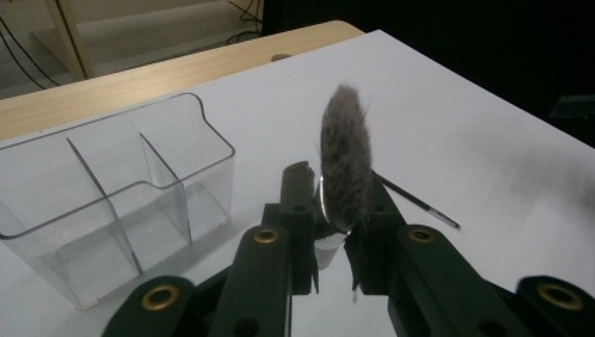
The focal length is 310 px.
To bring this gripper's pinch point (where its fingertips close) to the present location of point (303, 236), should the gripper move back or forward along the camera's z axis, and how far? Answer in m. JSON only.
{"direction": "back", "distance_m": 0.034}

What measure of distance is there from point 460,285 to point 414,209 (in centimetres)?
29.1

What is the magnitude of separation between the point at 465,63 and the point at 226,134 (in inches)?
37.22

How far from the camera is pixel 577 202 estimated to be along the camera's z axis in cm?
38.5

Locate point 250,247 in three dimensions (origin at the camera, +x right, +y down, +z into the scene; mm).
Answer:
(-10, 17, 67)

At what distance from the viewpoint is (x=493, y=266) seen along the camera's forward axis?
29.8 cm

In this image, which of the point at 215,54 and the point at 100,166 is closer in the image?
the point at 100,166

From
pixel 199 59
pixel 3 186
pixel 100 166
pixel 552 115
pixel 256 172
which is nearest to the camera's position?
pixel 3 186

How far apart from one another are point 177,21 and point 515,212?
203.9 centimetres

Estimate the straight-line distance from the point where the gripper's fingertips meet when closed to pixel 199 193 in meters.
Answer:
0.126

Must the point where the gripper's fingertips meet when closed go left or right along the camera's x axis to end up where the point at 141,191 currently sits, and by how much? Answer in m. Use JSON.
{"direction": "left", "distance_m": 0.098}

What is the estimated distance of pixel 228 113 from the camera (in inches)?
14.65

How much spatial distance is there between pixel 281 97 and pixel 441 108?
254 mm

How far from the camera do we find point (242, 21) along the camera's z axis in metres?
2.032

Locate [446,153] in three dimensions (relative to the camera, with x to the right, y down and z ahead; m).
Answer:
(0.198, -0.020, 0.403)

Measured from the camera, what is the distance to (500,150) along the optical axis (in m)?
0.428

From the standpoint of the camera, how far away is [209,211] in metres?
0.238

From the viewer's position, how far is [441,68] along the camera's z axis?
1.873 ft

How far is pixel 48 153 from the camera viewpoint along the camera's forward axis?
0.177 metres

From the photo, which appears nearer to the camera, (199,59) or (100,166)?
(100,166)

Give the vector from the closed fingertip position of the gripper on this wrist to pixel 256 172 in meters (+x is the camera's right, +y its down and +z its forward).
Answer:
(-0.053, -0.004, 0.205)

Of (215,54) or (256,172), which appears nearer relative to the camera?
(256,172)

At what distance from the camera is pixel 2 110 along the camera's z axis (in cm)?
33.6

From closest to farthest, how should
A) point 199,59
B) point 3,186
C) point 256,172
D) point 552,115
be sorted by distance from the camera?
point 3,186, point 256,172, point 552,115, point 199,59

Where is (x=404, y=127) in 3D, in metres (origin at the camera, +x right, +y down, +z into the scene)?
(0.149, -0.058, 0.425)

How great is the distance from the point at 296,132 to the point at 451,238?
20.5 centimetres
